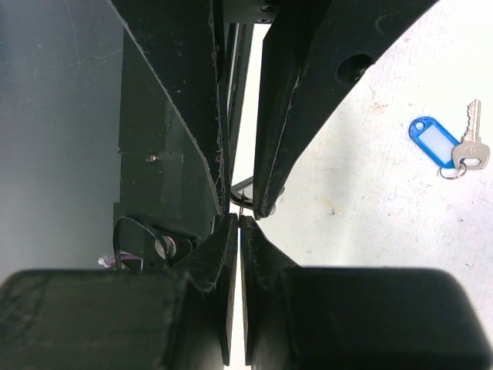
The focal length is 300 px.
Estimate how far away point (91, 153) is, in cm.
39.3
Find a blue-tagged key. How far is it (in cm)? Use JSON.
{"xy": [428, 134], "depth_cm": 24.1}
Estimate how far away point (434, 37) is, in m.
0.23
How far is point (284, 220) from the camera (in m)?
0.30
